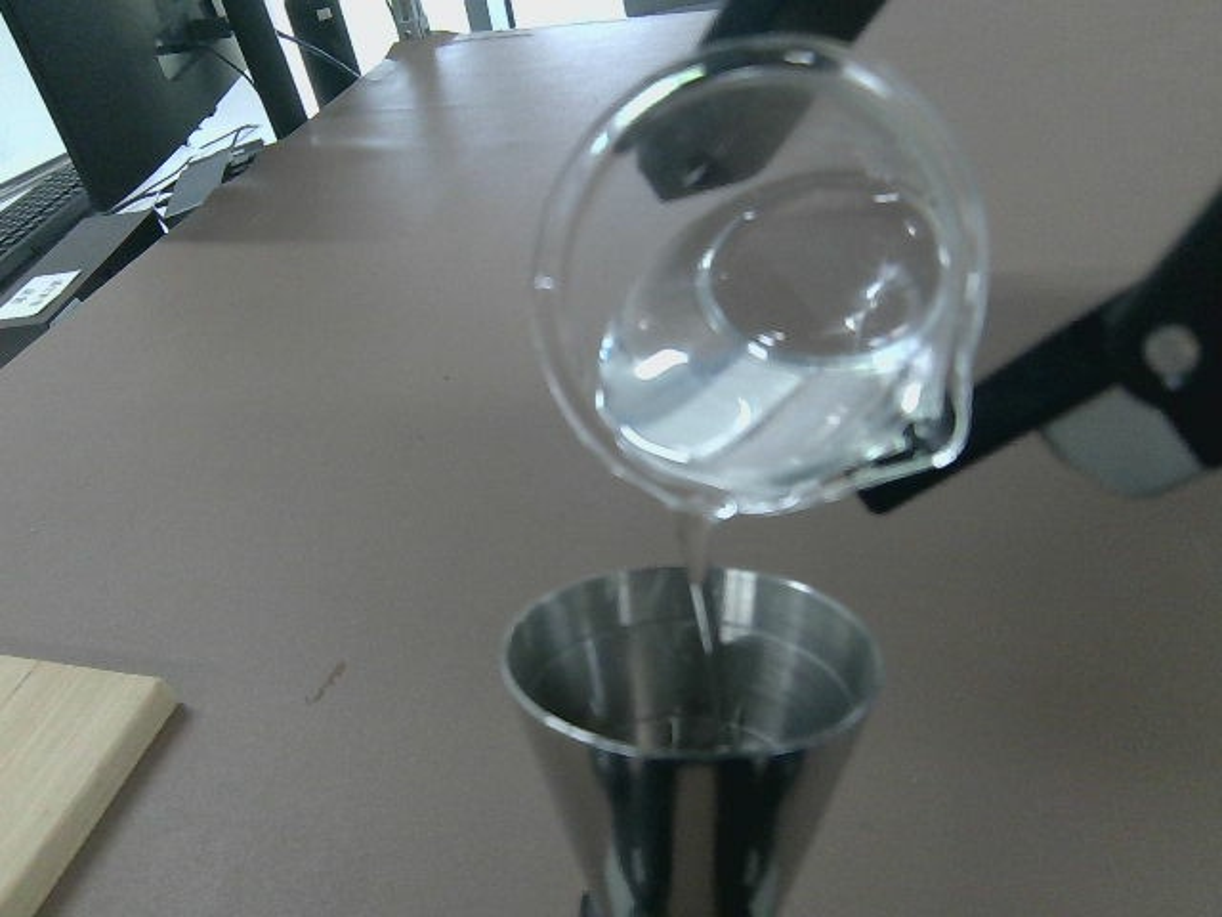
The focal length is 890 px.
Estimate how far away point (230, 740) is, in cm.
35.3
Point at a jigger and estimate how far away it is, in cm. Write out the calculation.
Pixel: (694, 763)
Opposite edges: (531, 742), (852, 742)
Span in pixels = 852 - 531 = 321 px
Actual span: about 3.7 cm
Distance = focal length * actual span / span in pixels = 890 * 3.7 / 321 = 10.3 cm
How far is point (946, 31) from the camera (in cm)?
90.0
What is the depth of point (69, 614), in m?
0.420
